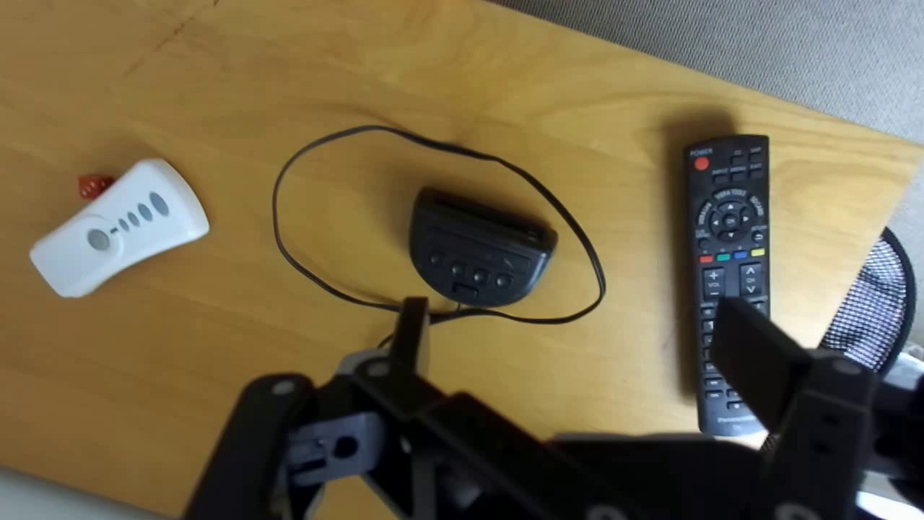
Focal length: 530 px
Query: How long does the white controller measure from end to end? Roughly is fine.
Result: I make the white controller about 13 cm.
Query: Quick check: width of the white controller? Roughly is fine.
Result: 5 cm wide.
Query: Measure the white controller at (123, 227) to the small red die at (94, 187), straight line. Roughly is fine.
Result: It's about 4 cm.
